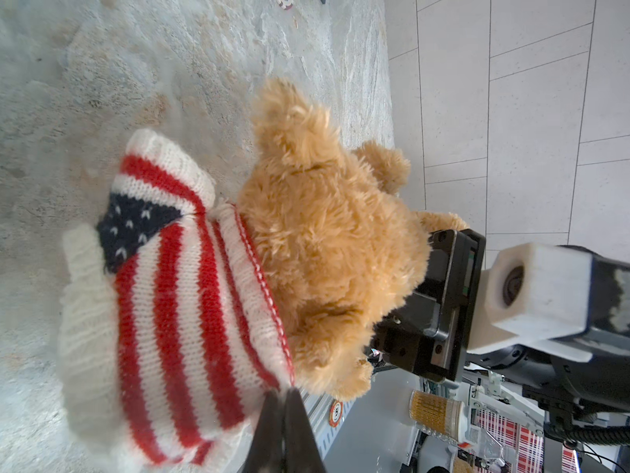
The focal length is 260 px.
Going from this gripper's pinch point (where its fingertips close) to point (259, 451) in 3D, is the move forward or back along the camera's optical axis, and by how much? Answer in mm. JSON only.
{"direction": "back", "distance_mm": 29}

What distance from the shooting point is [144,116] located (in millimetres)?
179

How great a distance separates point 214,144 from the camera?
22.9 cm

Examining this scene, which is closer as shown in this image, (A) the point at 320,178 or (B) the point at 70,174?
(A) the point at 320,178

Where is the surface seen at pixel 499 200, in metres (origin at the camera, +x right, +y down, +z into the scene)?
(0.404, -0.071, 0.650)

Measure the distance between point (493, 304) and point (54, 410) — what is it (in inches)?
9.59

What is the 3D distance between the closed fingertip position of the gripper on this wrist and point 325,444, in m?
0.37

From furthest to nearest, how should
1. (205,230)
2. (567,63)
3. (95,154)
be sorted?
(567,63), (95,154), (205,230)

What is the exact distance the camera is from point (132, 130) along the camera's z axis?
0.17 m

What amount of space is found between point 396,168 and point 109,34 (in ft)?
0.69

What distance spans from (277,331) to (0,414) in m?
0.16

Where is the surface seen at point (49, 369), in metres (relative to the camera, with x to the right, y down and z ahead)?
(-0.154, 0.071, 0.130)

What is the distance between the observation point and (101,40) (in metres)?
0.16

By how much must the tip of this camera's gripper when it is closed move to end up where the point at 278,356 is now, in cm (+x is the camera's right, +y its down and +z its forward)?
(0.0, -1.6, 0.2)

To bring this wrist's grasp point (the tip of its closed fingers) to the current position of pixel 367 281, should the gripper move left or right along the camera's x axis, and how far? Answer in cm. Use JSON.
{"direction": "right", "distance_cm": 3.6}

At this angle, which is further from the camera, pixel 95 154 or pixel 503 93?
pixel 503 93

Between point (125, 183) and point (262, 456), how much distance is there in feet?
0.33

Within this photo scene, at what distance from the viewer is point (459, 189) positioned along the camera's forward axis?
678 millimetres

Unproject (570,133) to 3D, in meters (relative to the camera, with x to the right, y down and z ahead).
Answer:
(0.466, -0.175, 0.566)

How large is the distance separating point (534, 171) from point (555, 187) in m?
0.05

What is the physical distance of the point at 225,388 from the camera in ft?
0.29

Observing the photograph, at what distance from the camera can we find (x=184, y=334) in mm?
88

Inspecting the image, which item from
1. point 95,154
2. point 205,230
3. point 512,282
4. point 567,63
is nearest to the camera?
point 205,230

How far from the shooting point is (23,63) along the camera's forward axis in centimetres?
12.7

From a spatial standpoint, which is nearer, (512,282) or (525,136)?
(512,282)

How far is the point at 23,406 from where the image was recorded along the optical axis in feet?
0.39

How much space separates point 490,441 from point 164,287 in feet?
3.20
